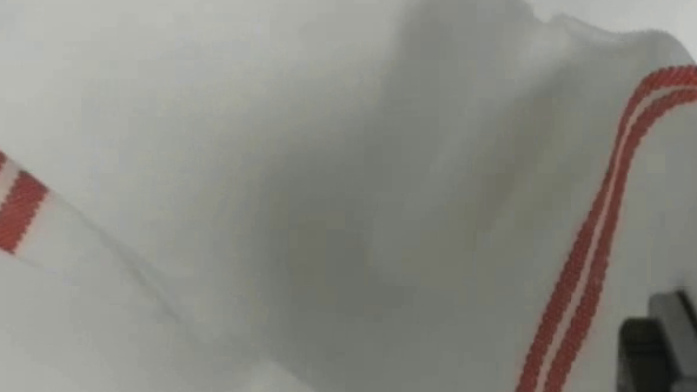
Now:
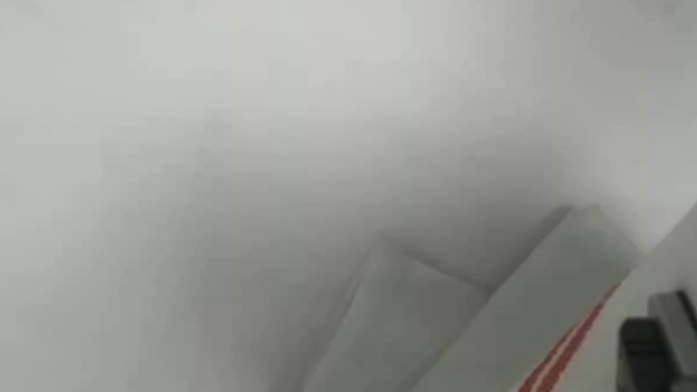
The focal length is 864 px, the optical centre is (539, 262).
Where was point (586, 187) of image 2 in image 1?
out of view
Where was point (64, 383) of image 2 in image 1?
out of view
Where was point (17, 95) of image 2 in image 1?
out of view
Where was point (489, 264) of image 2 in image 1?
out of view
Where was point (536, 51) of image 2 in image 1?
out of view
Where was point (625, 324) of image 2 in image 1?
on the gripper
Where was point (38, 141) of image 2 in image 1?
out of view
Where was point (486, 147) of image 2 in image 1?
out of view
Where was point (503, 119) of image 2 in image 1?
out of view
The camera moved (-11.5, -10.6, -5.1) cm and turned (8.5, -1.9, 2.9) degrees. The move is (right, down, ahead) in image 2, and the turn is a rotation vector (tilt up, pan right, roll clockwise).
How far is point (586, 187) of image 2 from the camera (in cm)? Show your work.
In image 1: out of view, so can't triangulate
Depth ≈ 33.9 cm
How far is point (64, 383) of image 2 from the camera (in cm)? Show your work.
In image 1: out of view, so can't triangulate
Depth ≈ 30.5 cm
